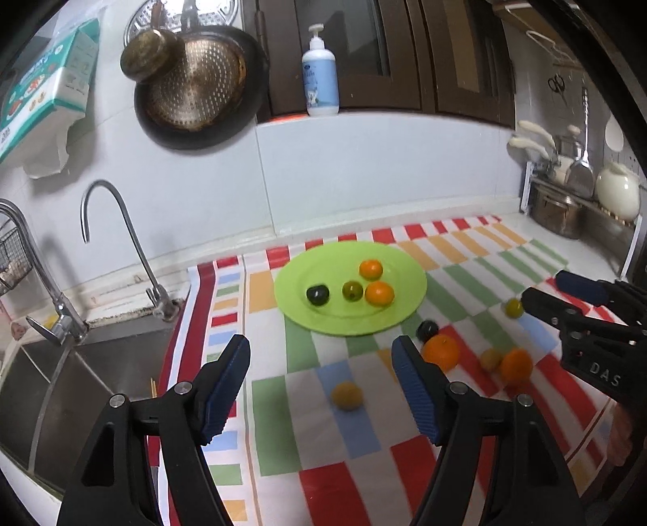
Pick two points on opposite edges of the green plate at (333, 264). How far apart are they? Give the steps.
Real size ≈ 21.3 cm
Opposite edges: (274, 288), (426, 288)
Size in pixels = 426 − 274 = 152 px
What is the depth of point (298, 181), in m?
0.413
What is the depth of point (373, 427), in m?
0.190
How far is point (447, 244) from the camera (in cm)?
43.9
